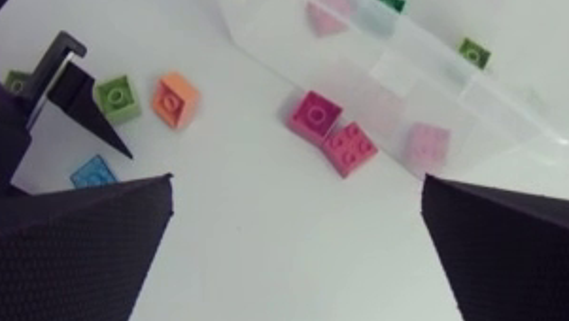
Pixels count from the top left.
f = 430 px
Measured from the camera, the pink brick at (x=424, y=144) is 29.8 centimetres away.
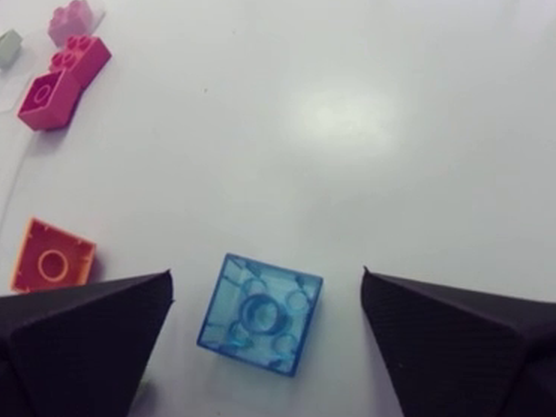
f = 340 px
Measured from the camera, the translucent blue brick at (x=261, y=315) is 10.0 centimetres away.
